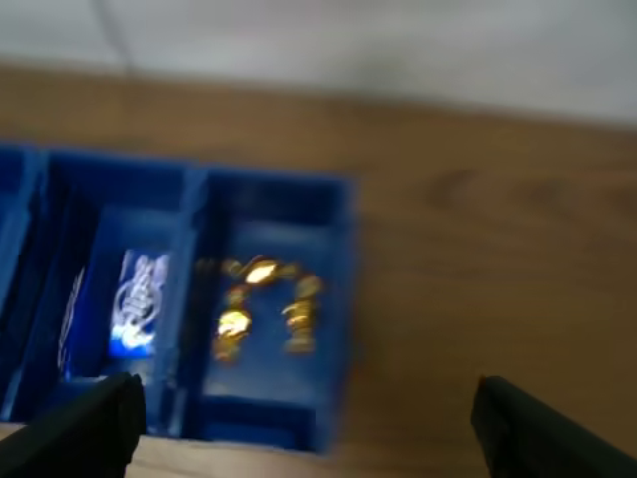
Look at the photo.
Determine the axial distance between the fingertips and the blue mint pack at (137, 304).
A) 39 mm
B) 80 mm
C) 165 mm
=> C
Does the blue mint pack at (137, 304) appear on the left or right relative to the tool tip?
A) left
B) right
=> A
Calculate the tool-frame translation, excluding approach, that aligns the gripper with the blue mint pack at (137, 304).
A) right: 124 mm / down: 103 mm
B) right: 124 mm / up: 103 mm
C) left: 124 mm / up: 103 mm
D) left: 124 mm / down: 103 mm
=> D
